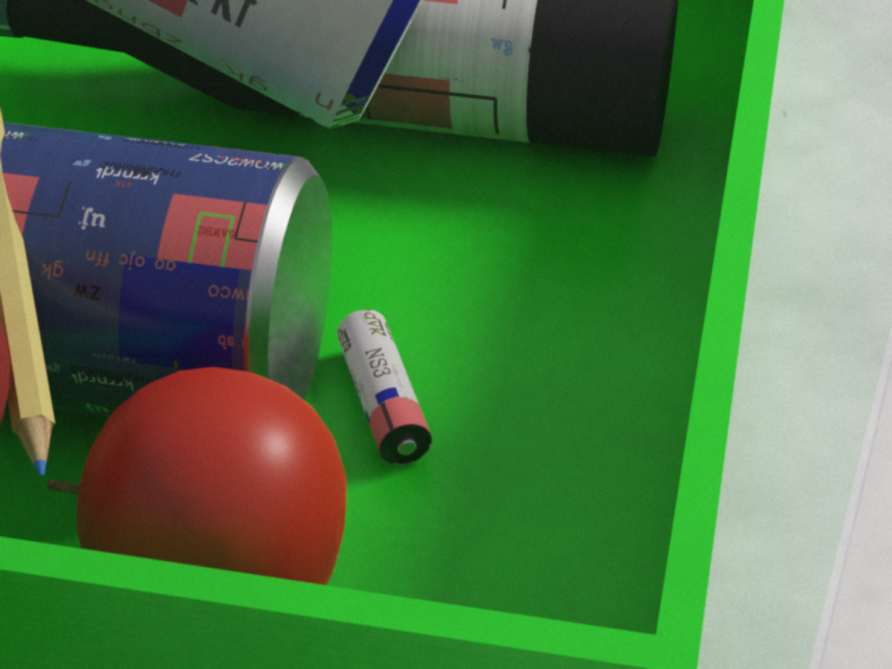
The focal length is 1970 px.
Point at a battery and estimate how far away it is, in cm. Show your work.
Location: (383, 388)
Opposite edges: (359, 396), (407, 378)
Apparent size = sqrt((407 - 359)**2 + (396 - 378)**2) = 51 px
Actual size ~ 1.4 cm
Distance = focal length * actual size / apparent size = 1970 * 1.4 / 51 = 54.1 cm
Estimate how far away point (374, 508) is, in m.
0.51
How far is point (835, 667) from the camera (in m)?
1.27
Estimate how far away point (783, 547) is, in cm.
50.3
